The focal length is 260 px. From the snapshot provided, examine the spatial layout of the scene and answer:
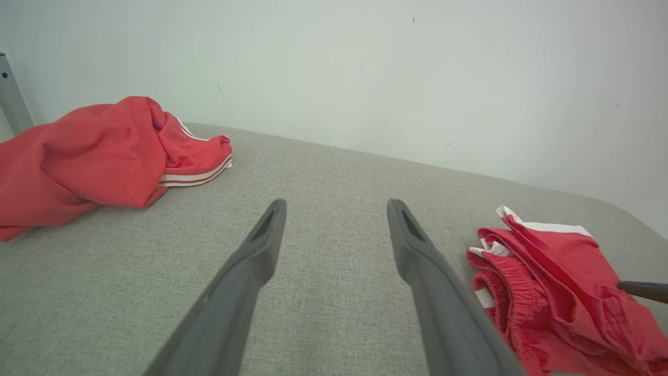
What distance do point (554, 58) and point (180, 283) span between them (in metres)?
0.77

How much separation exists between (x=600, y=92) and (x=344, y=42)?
0.61 m

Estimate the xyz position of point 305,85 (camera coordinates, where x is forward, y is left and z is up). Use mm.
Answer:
(568, 62, 209)

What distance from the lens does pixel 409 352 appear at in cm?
18.1

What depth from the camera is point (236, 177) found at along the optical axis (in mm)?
310

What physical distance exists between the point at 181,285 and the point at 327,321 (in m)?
0.11

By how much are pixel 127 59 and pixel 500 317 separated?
30.34 inches

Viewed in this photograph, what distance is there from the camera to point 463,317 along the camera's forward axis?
0.183 ft

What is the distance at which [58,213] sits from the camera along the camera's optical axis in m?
0.20

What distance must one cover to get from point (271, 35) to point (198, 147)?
1.131 ft

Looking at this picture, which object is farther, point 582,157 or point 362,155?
point 582,157

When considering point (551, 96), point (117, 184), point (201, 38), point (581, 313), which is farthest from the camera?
point (551, 96)

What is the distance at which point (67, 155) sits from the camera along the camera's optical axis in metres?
0.21

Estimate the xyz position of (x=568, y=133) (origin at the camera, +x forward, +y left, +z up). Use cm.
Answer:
(61.8, -58.9, 11.3)

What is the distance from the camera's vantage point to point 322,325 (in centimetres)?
18.6

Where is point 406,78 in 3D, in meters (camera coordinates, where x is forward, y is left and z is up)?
(0.559, -0.162, 0.222)

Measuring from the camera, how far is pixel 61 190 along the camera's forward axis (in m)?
0.20

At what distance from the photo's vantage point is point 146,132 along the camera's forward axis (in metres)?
0.27

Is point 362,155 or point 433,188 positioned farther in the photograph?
point 362,155

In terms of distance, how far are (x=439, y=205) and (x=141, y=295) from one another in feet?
1.07

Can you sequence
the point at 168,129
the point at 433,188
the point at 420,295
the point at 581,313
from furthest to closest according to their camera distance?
the point at 433,188, the point at 168,129, the point at 581,313, the point at 420,295

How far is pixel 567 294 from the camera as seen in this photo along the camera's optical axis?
0.610 feet

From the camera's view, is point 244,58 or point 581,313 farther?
point 244,58
